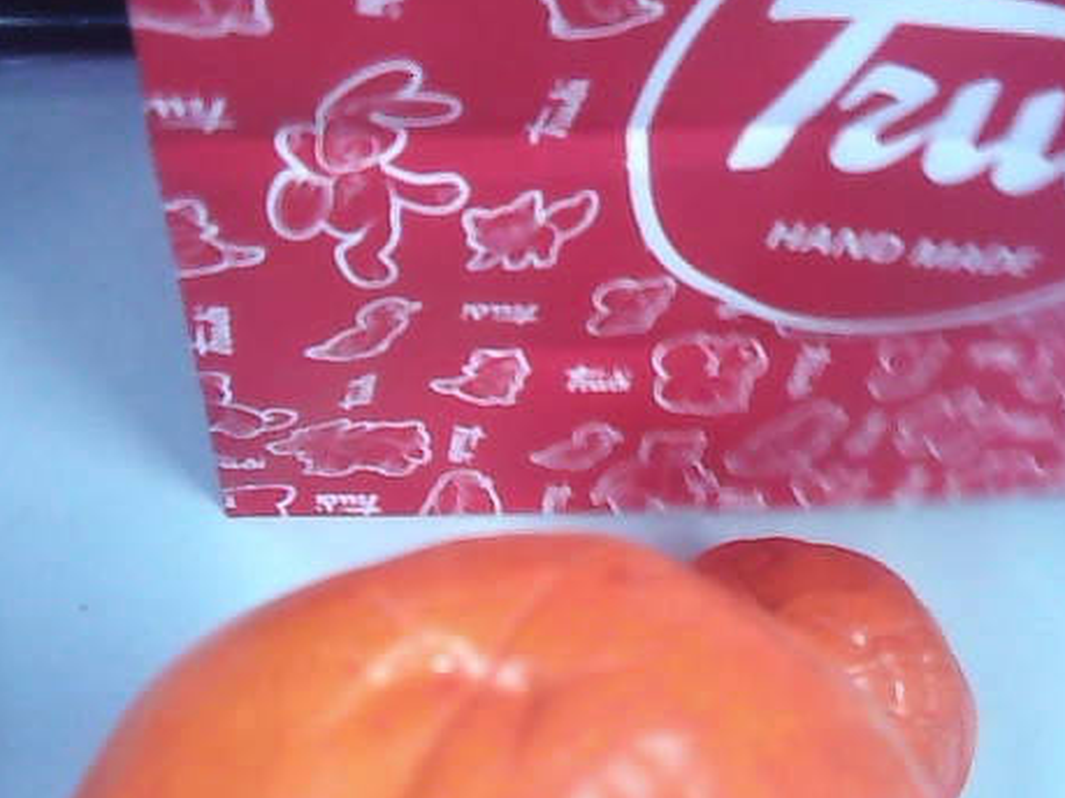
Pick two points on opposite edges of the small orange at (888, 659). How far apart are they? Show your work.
True size ~ 6.3 cm
Endpoints: (764, 538), (976, 746)
Size in pixels = sqrt((976 - 764)**2 + (746 - 538)**2) = 297 px
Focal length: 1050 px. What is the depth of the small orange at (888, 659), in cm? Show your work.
Distance = focal length * true size / size in pixels = 1050 * 6.3 / 297 = 22.3 cm
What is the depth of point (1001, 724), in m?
0.28
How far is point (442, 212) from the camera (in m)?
0.16
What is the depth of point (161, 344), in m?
0.25
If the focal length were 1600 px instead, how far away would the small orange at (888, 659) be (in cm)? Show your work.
Distance = focal length * true size / size in pixels = 1600 * 6.3 / 297 = 33.9 cm
